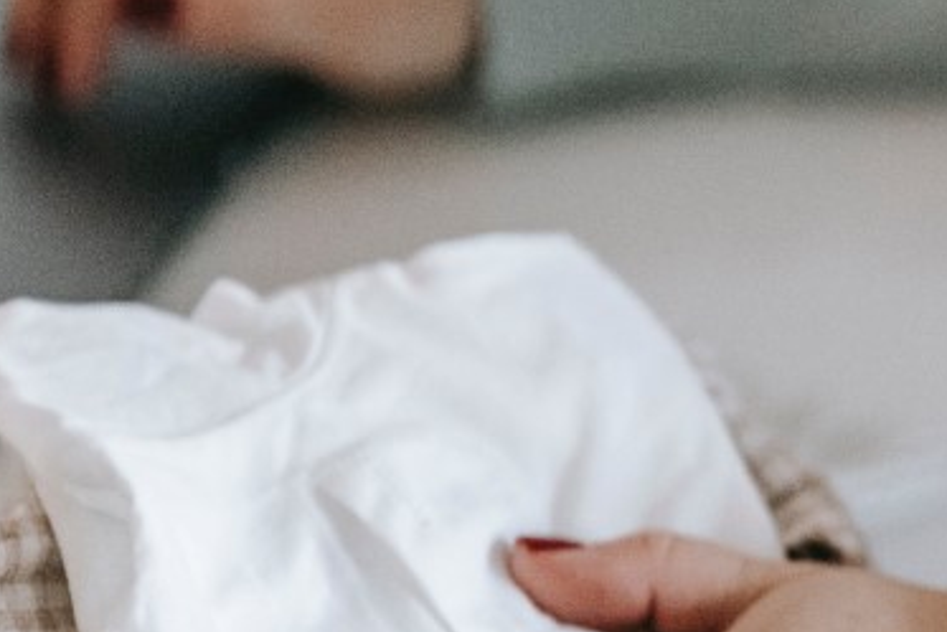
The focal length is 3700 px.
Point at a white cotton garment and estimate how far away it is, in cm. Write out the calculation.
Position in the image: (336, 503)
Endpoints: (77, 595), (694, 381)
Size in the image = sqrt((694 - 77)**2 + (595 - 381)**2) = 653 px
True size ~ 12.5 cm
Distance from the camera = focal length * true size / size in the image = 3700 * 12.5 / 653 = 70.8 cm
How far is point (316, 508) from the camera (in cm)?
70.5
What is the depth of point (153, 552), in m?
0.671
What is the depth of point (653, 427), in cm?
77.3
